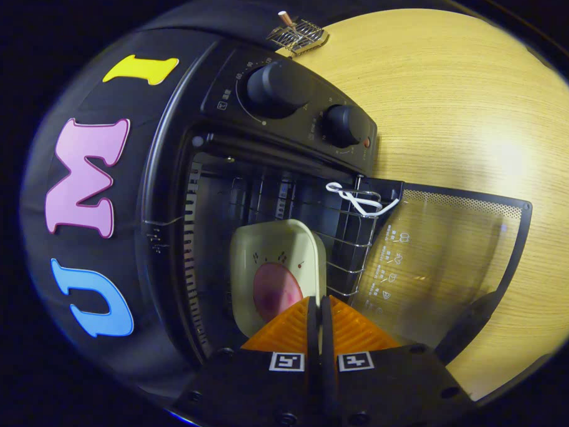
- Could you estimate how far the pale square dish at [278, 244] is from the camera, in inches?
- about 7.2 inches
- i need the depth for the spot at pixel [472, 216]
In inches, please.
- about 4.8 inches
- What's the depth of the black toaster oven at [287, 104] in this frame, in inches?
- about 3.5 inches
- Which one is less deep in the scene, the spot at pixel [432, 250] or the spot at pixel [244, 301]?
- the spot at pixel [432, 250]
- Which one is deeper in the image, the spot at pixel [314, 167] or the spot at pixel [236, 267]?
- the spot at pixel [236, 267]
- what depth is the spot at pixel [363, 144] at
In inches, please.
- about 6.1 inches
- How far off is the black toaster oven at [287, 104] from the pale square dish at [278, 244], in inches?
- about 5.2 inches
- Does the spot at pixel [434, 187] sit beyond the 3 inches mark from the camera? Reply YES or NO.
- YES
